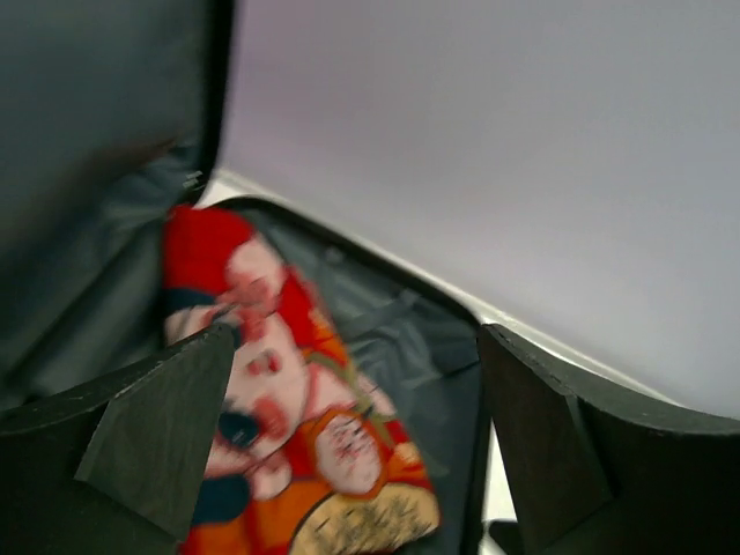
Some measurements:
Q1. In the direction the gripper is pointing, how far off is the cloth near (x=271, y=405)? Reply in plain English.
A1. Looks like 10.6 cm.

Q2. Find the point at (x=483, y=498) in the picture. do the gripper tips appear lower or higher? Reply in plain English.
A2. The gripper tips are higher in the picture.

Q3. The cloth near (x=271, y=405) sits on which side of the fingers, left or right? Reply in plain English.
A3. Should be left.

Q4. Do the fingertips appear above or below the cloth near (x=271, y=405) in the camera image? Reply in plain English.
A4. In the camera image, the fingertips are above the cloth near (x=271, y=405).

